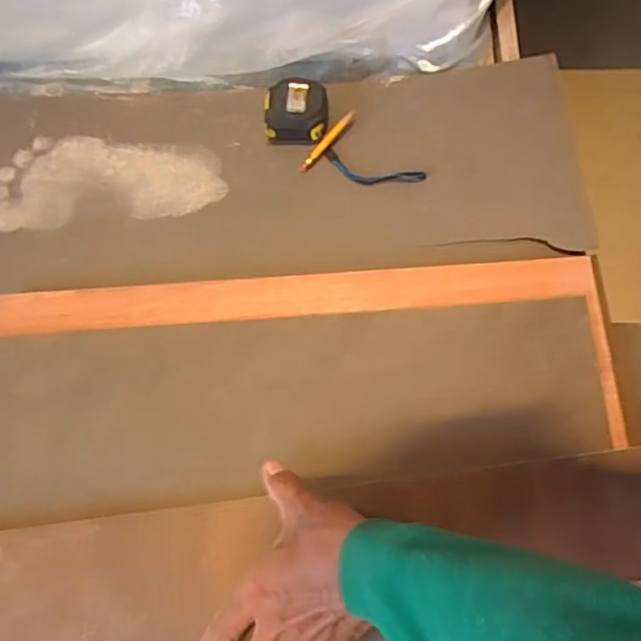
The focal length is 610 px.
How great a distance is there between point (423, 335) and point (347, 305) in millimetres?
74

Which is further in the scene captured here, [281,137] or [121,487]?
[281,137]

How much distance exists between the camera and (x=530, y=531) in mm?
468

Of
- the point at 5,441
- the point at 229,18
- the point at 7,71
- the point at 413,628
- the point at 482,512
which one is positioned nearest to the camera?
the point at 413,628

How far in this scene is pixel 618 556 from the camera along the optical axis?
17.91 inches

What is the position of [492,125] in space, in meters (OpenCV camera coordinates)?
(0.179, -0.202, 0.630)

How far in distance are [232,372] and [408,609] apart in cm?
28.1

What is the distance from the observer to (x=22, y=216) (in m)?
0.622

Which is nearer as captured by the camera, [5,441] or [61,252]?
[5,441]

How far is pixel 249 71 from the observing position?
65.4cm

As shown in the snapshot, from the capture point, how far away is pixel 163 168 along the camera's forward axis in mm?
640

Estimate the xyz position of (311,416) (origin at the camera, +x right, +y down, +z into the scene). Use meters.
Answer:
(-0.007, 0.083, 0.528)

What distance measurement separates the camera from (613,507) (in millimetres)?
466

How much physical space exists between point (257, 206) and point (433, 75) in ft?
0.799

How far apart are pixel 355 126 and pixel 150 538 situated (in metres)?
0.437

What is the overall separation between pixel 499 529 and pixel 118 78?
587 mm

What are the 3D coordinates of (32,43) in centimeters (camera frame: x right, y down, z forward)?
(-29.3, -28.3, 64.3)

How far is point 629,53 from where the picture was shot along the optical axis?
111.9cm

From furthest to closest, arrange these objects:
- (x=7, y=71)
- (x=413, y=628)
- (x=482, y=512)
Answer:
(x=7, y=71)
(x=482, y=512)
(x=413, y=628)

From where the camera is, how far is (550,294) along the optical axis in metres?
0.552

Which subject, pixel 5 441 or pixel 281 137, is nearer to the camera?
pixel 5 441

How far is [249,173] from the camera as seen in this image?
0.640 meters

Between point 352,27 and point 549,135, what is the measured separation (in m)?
0.228
